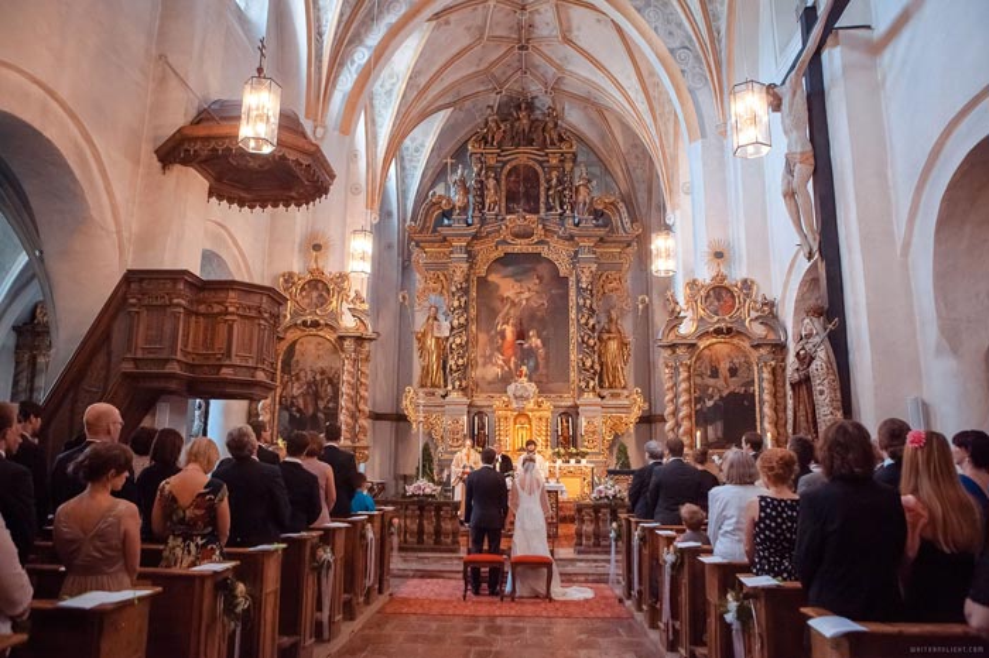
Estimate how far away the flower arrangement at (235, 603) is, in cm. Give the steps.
Edges: (231, 575), (237, 625)
Real span ≈ 26.5 cm
Span in the image = √((237 - 231)² + (625 - 575)²) = 50 px
Focal length ≈ 760 px
Distance = focal length · real span / span in the image = 760 · 26.5 / 50 = 402.8 cm
